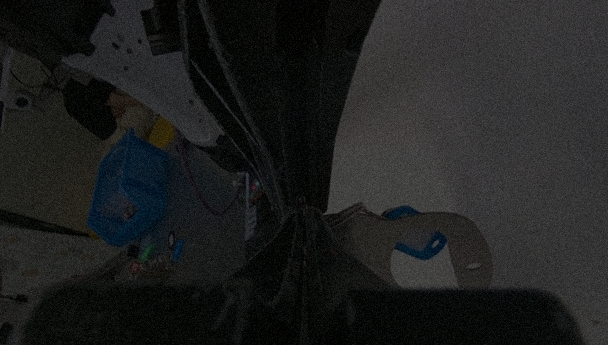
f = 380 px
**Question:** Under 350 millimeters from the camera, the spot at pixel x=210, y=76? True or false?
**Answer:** true

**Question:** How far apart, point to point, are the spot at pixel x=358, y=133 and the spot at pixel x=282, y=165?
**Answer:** ~394 millimeters

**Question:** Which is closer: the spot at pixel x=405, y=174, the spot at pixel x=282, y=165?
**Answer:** the spot at pixel x=282, y=165

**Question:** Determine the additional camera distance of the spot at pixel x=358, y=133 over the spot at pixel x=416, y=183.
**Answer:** ~100 millimeters

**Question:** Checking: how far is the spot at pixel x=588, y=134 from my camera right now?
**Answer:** ~322 millimeters

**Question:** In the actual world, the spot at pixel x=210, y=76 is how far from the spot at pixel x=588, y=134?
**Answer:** ~335 millimeters

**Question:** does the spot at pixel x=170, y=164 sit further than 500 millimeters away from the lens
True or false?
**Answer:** true

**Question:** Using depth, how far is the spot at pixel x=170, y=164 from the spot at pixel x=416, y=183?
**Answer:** ~699 millimeters

